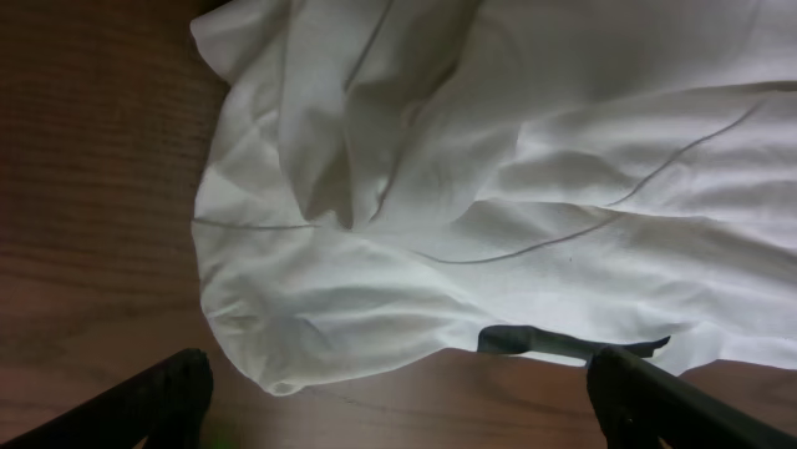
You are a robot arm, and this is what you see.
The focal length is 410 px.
> How much left-right adjustment before the fingers are lined up with the white garment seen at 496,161 (cm)? Positive means right.
2.1
> How far ahead along the tool axis is the white garment from the TCP (cm)?
1.1
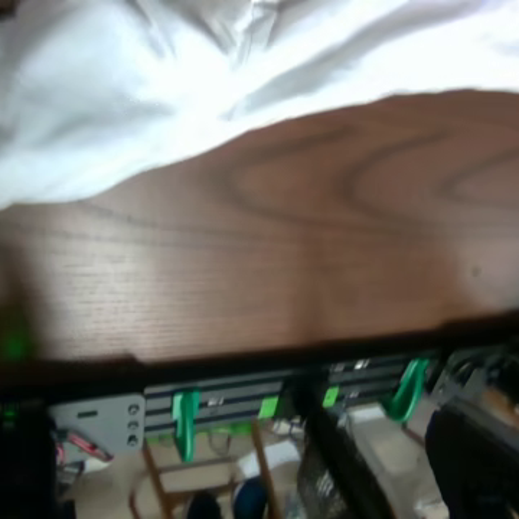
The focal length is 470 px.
> How much left-right adjustment before the fingers are lined up with the white fabric seen at 62,98 (cm)? Positive means right.
-6.8
> How far ahead along the tool axis is the white fabric seen at 62,98 from the TCP (cm)?
15.9
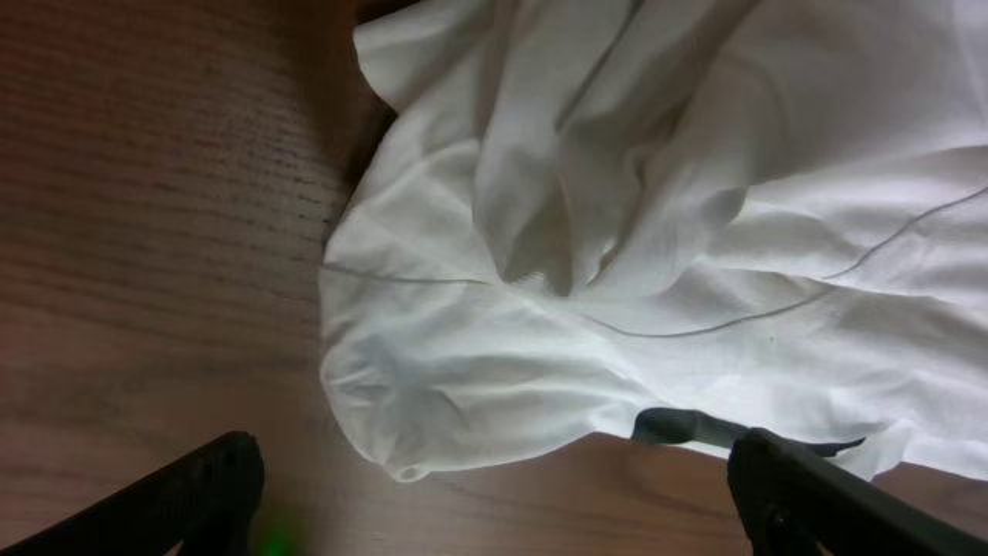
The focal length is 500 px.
> How much left-right adjustment before the fingers are lined up with the white garment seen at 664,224 (cm)? Count right as positive.
2.7
